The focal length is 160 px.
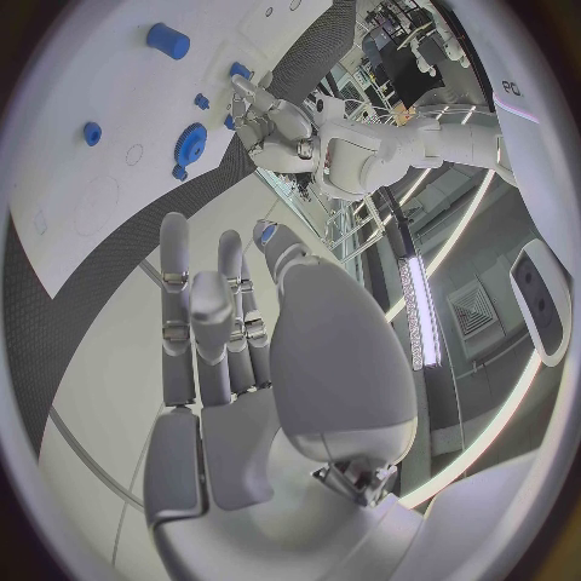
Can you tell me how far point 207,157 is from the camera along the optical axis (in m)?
0.287

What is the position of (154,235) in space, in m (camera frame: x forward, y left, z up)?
(0.287, 0.289, 0.099)

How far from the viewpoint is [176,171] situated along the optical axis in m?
0.208

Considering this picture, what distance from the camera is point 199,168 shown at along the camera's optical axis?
0.290 meters

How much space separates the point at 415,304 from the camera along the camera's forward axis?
0.522 metres

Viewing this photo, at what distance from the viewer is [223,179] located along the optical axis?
479 mm

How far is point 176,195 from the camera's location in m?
0.280

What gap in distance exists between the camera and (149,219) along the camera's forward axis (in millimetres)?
237

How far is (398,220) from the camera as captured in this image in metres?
0.625

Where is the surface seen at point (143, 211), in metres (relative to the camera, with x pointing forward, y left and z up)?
(0.204, 0.240, 0.109)

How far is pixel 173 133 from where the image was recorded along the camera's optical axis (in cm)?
15.3

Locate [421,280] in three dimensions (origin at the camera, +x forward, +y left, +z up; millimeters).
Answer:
(520, -548, 35)
